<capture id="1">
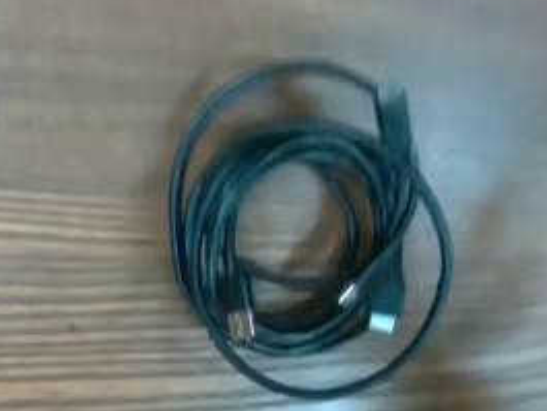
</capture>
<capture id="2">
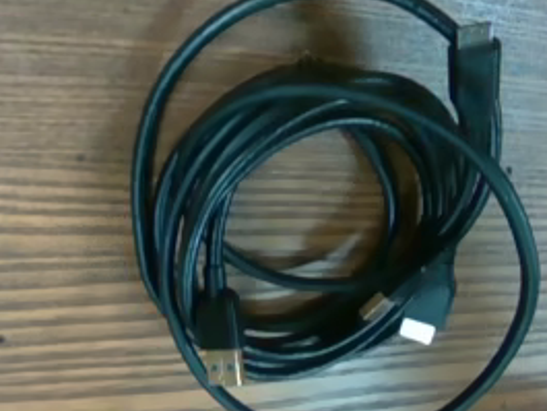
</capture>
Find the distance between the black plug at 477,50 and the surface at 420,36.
About 48 mm.
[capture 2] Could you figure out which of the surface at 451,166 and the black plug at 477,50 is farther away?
The surface at 451,166 is further away.
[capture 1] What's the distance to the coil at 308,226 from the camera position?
Close to 370 mm.
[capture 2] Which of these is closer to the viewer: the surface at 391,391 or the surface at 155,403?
Should be the surface at 155,403.
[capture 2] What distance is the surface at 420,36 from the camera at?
Maybe 254 mm.
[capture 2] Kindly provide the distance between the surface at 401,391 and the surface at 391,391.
Roughly 7 mm in a straight line.
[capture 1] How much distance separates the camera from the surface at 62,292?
Depth: 319 mm.
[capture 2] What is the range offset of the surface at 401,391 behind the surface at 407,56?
72 mm, approximately.
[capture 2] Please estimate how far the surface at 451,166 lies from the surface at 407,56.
Around 44 mm.
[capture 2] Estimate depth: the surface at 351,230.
Roughly 277 mm.
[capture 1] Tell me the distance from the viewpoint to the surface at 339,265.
Maybe 383 mm.
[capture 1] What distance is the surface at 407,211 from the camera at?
Estimated at 351 mm.
